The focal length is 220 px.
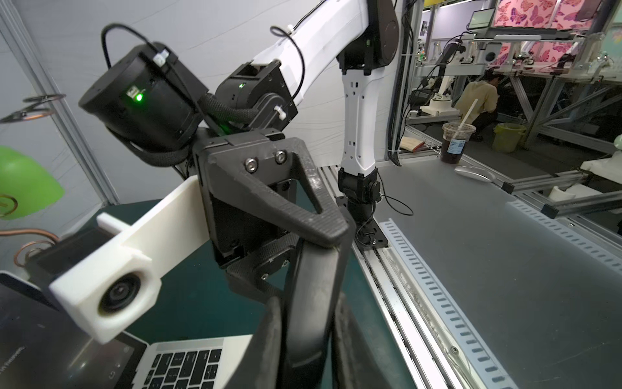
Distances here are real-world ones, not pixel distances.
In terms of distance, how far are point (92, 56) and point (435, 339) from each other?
3.215ft

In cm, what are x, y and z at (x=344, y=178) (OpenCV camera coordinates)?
(8.2, -2.3, 49.2)

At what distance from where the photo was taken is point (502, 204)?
61.0 centimetres

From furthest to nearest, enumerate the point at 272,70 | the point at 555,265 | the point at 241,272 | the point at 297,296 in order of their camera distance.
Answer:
the point at 555,265 → the point at 272,70 → the point at 241,272 → the point at 297,296

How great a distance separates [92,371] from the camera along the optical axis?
0.914ft

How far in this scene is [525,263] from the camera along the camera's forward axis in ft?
1.459

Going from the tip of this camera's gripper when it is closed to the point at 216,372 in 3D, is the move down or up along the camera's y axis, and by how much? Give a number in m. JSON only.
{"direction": "down", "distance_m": 0.198}

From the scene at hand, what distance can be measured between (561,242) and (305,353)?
27.68 inches

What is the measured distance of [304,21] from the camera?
25.6cm

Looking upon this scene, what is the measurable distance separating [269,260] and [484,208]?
0.680 meters

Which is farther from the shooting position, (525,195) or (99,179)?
(99,179)

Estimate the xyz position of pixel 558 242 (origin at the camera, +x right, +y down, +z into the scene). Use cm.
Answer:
(55.9, 11.3, 48.3)

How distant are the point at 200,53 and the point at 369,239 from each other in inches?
25.83

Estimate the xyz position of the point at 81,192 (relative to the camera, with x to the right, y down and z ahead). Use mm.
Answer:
(-682, 11, 655)

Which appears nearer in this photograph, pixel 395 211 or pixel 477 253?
pixel 477 253

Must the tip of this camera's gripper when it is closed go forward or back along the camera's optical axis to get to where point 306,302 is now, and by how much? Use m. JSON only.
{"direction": "back", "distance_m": 0.017}

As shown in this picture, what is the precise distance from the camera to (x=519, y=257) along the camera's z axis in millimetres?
458

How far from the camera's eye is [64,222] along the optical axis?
23.20 inches

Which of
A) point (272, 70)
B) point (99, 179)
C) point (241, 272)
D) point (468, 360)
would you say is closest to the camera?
point (241, 272)

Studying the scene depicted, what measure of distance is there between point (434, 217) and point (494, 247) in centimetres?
13.4

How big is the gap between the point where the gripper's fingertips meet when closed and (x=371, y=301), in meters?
0.350

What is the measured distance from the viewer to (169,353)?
335 mm

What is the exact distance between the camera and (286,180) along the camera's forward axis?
13.5cm

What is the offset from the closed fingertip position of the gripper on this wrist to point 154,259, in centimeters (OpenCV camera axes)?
(-7.8, -1.7, 1.5)

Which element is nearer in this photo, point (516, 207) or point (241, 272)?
point (241, 272)

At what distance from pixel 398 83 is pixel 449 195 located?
0.362 metres

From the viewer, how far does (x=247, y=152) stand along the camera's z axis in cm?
11.7
